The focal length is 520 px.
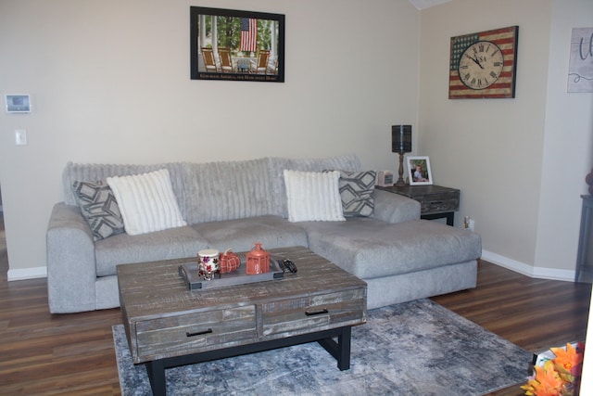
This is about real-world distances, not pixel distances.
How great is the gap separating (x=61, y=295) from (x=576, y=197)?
3.71m

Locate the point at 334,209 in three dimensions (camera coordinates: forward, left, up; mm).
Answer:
(4133, -307, -89)

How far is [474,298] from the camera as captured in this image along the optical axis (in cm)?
362

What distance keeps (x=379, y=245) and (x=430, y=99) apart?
7.41ft

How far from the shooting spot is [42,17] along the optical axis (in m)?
3.80

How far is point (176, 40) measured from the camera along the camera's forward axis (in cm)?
418

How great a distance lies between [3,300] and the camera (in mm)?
3525

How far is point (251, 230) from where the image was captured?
12.1 feet

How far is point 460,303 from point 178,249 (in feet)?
6.35

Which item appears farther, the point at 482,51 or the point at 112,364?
the point at 482,51

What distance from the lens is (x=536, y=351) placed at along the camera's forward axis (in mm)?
2812

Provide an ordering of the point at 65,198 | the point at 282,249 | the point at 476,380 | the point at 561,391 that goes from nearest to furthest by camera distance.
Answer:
the point at 561,391
the point at 476,380
the point at 282,249
the point at 65,198

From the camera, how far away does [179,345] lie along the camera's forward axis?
226 centimetres

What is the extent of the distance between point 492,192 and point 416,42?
5.64 feet

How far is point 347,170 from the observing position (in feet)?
15.0

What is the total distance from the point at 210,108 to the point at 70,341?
87.2 inches

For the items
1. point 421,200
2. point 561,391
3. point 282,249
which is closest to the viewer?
point 561,391

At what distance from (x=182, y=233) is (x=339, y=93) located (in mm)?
2129

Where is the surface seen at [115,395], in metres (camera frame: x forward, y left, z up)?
(2.38, 0.83, -0.91)

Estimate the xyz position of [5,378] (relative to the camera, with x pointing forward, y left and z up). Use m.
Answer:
(2.53, 1.42, -0.88)

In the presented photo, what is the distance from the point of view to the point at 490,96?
4.32m

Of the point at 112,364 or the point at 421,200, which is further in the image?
the point at 421,200

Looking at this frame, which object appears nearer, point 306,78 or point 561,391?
point 561,391
